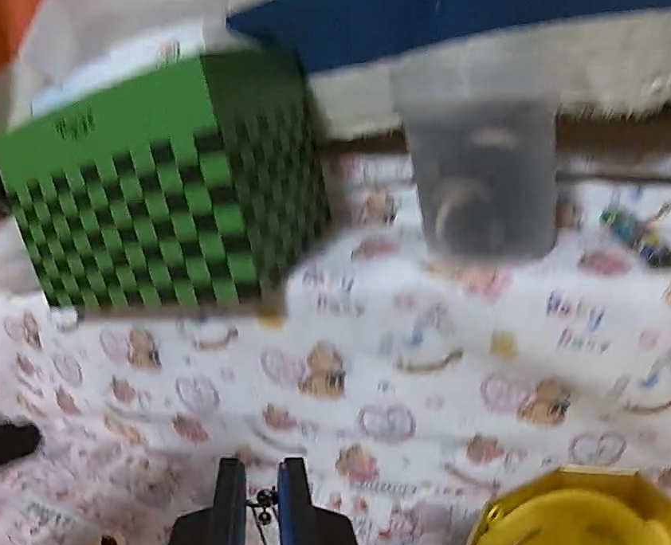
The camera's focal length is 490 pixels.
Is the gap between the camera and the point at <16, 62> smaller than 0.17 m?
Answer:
nope
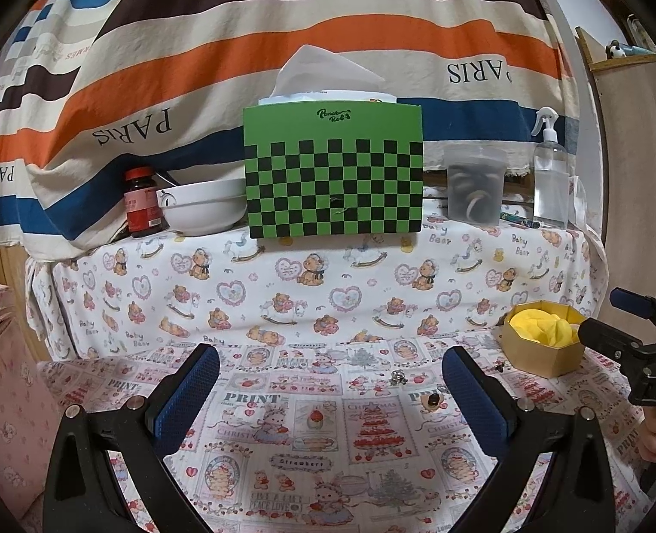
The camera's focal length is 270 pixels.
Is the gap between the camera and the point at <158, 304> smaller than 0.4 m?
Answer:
yep
